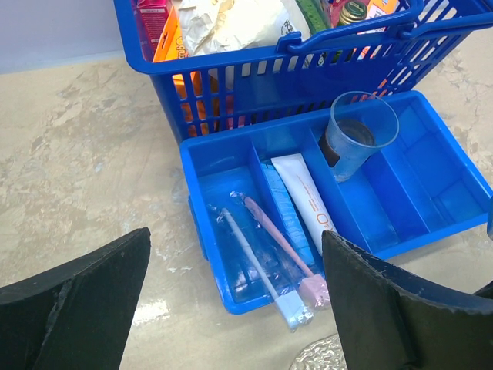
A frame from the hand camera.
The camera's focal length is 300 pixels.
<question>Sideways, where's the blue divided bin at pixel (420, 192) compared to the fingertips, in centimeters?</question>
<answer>26.2 right</answer>
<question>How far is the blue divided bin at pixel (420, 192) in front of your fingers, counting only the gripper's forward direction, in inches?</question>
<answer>8.2</answer>
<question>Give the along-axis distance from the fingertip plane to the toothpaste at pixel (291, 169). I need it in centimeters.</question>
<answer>22.0</answer>
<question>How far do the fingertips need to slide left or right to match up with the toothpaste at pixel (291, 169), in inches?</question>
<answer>2.6 right</answer>
